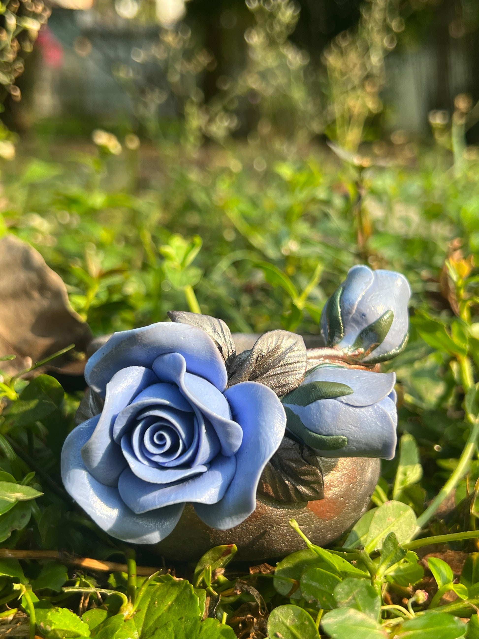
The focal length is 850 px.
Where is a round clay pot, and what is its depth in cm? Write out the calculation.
Position in the image: (276, 518)
Edges: (152, 549), (374, 485)
Size in pixels = √((374 − 152)² + (549 − 485)²) = 231 px
Real size ≈ 6.0 cm
Depth = focal length × real size ÷ size in pixels = 850 × 6.0 ÷ 231 = 22.1 cm
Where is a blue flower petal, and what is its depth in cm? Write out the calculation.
Position in the image: (249, 454)
Edges: (224, 530), (266, 386)
Size in pixels = √((266 − 224)² + (530 − 386)²) = 150 px
Real size ≈ 3.5 cm
Depth = focal length × real size ÷ size in pixels = 850 × 3.5 ÷ 150 = 19.8 cm
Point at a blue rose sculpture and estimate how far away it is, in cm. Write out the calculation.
Position in the image: (232, 411)
Edges: (64, 480), (406, 340)
Size in pixels = √((406 − 64)² + (480 − 340)²) = 370 px
Real size ≈ 8.9 cm
Depth = focal length × real size ÷ size in pixels = 850 × 8.9 ÷ 370 = 20.4 cm
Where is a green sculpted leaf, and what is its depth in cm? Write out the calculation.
Position in the image: (316, 392)
Edges: (281, 400), (350, 386)
Size in pixels = √((350 − 281)² + (400 − 386)²) = 70 px
Real size ≈ 1.7 cm
Depth = focal length × real size ÷ size in pixels = 850 × 1.7 ÷ 70 = 20.6 cm
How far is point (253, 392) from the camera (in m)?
0.20
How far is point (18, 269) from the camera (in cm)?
27.3
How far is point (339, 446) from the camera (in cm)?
20.3
